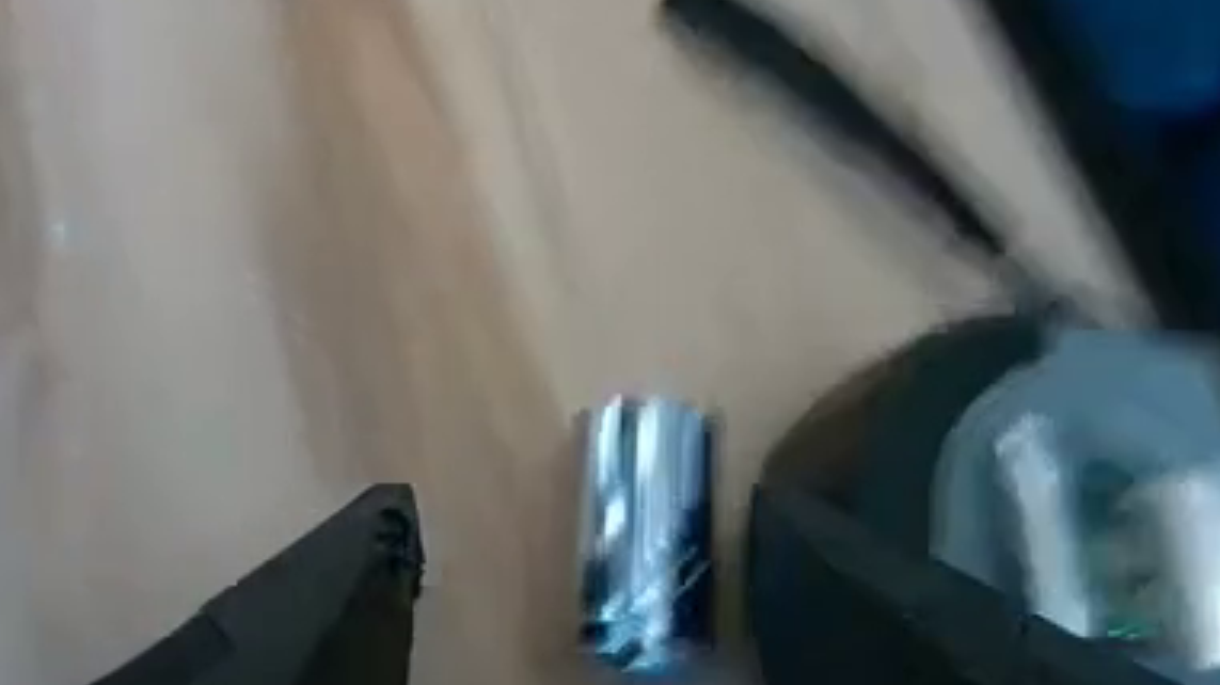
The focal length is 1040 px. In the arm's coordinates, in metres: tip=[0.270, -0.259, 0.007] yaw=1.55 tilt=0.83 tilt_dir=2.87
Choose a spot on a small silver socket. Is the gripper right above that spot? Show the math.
Small silver socket: pixel (638, 529)
Going straight down, the gripper lands at: (589, 536)
Gap right in the image ≈ 0.005 m
Gap up in the image ≈ 0.000 m
Image right, in the arm's axes = (cos(yaw), sin(yaw)) = (cos(1.55), sin(1.55)) = (0.021, 1.000)
Image up, in the arm's axes = (-sin(yaw), cos(yaw)) = (-1.000, 0.021)
Move = gap right * image right + gap up * image up = 0.005 * (0.021, 1.000) + 0.000 * (-1.000, 0.021) = (0.000, 0.005) m
Goal = tip + move = (0.270, -0.259) + (0.000, 0.005) = (0.270, -0.254) m
Length of the move = sqrt(0.000^2 + 0.005^2) = 0.005 m
Lined up (within 0.02 m)? 0.005 < 0.02, so yes
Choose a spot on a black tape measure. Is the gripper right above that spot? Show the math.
Black tape measure: pixel (1103, 536)
Going straight down, the gripper lands at: (589, 536)
Gap right in the image ≈ 0.048 m
Gap up in the image ≈ -0.002 m
Image right, in the arm's axes = (cos(yaw), sin(yaw)) = (cos(1.55), sin(1.55)) = (0.021, 1.000)
Image up, in the arm's axes = (-sin(yaw), cos(yaw)) = (-1.000, 0.021)
Move = gap right * image right + gap up * image up = 0.048 * (0.021, 1.000) + (-0.002) * (-1.000, 0.021) = (0.003, 0.048) m
Goal = tip + move = (0.270, -0.259) + (0.003, 0.048) = (0.273, -0.211) m
Length of the move = sqrt(0.003^2 + 0.048^2) = 0.048 m
Lined up (within 0.02 m)? 0.048 >= 0.02, so no
